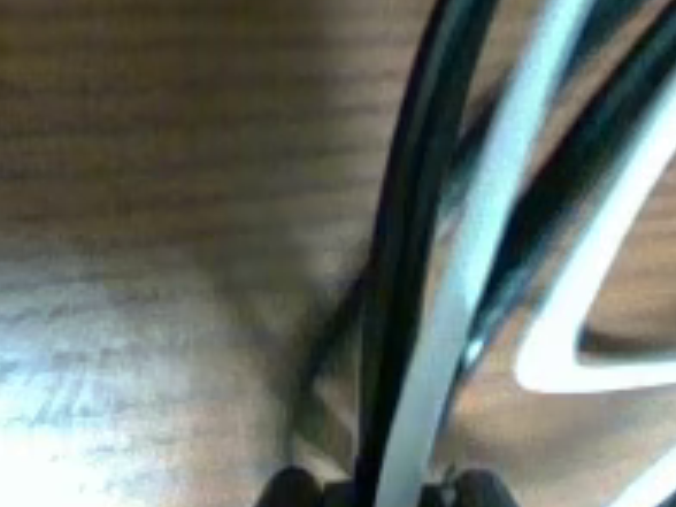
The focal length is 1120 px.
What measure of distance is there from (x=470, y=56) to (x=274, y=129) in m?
0.021

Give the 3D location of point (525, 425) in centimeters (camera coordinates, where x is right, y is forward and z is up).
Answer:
(2.4, 14.6, -2.2)

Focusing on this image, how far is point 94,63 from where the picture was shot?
102 millimetres

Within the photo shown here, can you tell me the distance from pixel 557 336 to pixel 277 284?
0.039 m

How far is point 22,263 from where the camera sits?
10.7 cm

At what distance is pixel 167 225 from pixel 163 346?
1.4 centimetres

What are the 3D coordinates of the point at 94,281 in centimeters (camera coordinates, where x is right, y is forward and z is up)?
(-2.4, 11.1, -0.2)

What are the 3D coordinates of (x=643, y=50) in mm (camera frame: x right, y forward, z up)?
(34, 122, 23)

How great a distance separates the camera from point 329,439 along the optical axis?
0.435 feet

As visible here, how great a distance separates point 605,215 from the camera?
0.130 metres

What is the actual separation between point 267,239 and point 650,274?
5.5 cm

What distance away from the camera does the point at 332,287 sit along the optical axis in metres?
0.124

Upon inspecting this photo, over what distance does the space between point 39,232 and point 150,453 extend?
29 millimetres

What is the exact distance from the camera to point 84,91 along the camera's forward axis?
10.3cm

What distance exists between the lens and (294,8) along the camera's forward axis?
0.109 m

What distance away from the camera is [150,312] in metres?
0.115

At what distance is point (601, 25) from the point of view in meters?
0.119
